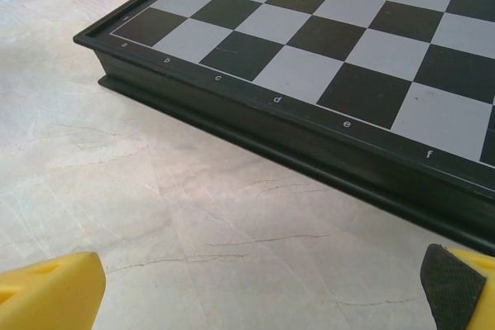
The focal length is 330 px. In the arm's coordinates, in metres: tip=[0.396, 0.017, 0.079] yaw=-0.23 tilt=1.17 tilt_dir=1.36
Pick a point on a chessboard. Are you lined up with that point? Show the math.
Chessboard: pixel (381, 83)
Spot straight below the gripper: (274, 323)
Gap right in the image ~ 0.064 m
Gap up in the image ~ 0.108 m
Image right, in the arm's axes = (cos(yaw), sin(yaw)) = (cos(-0.23), sin(-0.23)) = (0.974, -0.228)
Image up, in the arm's axes = (-sin(yaw), cos(yaw)) = (0.228, 0.974)
Move = gap right * image right + gap up * image up = 0.064 * (0.974, -0.228) + 0.108 * (0.228, 0.974) = (0.087, 0.091) m
New position = tip + move = (0.396, 0.017) + (0.087, 0.091) = (0.483, 0.108) m
Length of the move = sqrt(0.087**2 + 0.091**2) = 0.126 m
Lined up (within 0.02 m)? 0.126 >= 0.02, so no
